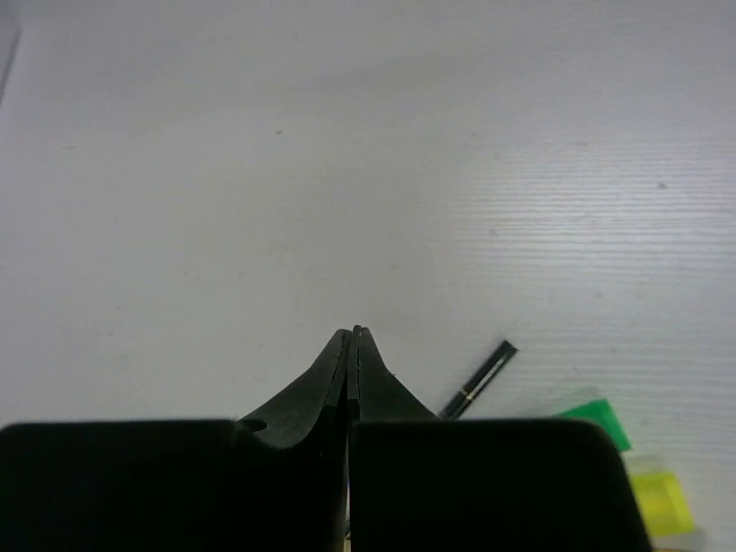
Operator: how far forward along the gripper's axis is the thin black pen @ x=483, y=381 relative to the finger tips
Use millimetres. No need to be exact.
Robot: 34mm
Operator: Does the thin black pen @ x=483, y=381 lie on the left-hand or right-hand side of the gripper?
Robot: Right
